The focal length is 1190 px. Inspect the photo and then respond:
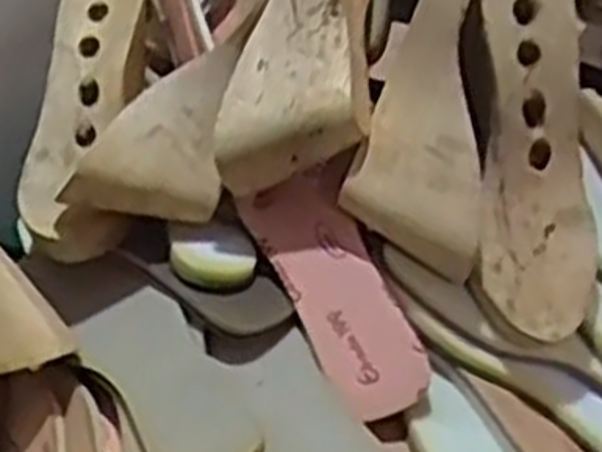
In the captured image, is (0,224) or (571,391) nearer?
(571,391)

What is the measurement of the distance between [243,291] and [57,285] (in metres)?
0.11

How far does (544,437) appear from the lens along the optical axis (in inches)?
26.68

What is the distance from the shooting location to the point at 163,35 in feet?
2.70

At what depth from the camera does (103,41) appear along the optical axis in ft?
2.54

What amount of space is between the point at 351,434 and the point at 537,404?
0.392 ft

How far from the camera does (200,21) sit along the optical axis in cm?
78.0

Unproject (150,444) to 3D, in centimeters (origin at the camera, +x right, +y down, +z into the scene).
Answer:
(-8.1, 11.8, 64.0)

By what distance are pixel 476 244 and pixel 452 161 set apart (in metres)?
0.05

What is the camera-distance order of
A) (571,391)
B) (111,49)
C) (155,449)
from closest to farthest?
1. (155,449)
2. (571,391)
3. (111,49)

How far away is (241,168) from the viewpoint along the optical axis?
0.69 metres

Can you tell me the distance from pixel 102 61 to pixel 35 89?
0.165ft

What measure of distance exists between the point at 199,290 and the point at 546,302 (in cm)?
20.0

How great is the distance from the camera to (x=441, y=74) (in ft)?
2.23

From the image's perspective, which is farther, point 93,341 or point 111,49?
point 111,49

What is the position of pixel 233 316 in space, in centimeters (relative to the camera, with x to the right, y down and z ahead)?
(-3.9, 5.2, 67.7)

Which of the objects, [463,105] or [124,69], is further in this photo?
[124,69]

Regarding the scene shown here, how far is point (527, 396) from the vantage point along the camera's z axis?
2.285 ft

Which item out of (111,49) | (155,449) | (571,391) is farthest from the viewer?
(111,49)

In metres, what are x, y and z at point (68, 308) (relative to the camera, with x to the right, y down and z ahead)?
(-0.140, 0.050, 0.709)

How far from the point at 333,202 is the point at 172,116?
4.22 inches

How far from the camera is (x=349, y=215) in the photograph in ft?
2.28

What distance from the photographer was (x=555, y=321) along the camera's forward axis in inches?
26.56
